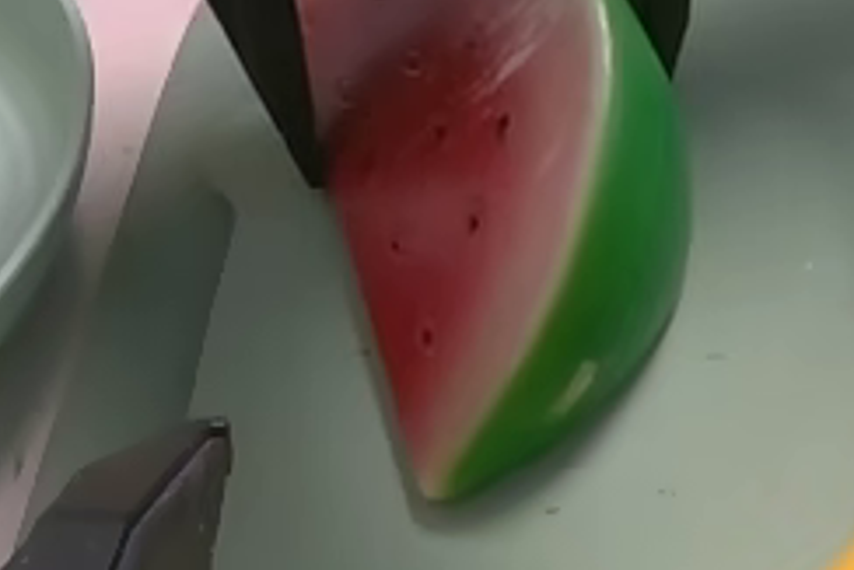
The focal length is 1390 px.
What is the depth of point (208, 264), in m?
0.250
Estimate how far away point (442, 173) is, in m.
0.236
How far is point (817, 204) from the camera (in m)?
0.254
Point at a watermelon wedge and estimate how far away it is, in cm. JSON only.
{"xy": [509, 176], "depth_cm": 22.5}
